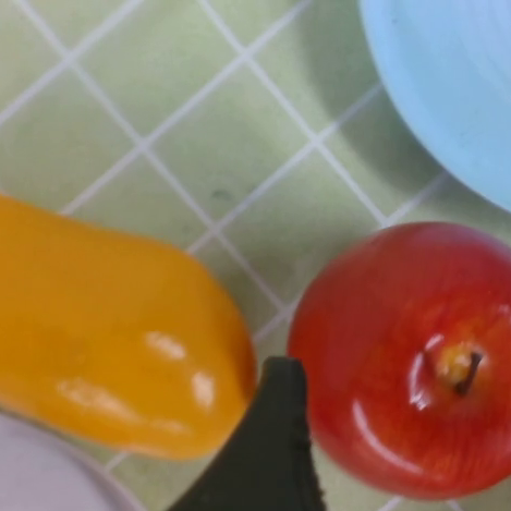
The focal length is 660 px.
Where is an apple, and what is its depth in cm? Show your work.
Position in the image: (429, 338)
Edges: (394, 227), (472, 492)
Apparent span = √((472 - 394)² + (492 - 227)²) = 276 px
True span ≈ 7.1 cm
Distance from the camera = focal length · true span / apparent span = 660 · 7.1 / 276 = 17.0 cm
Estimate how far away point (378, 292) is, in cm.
16.5
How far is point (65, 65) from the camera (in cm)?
23.2
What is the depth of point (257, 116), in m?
0.231
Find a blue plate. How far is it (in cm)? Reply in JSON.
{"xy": [497, 82], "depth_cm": 22.5}
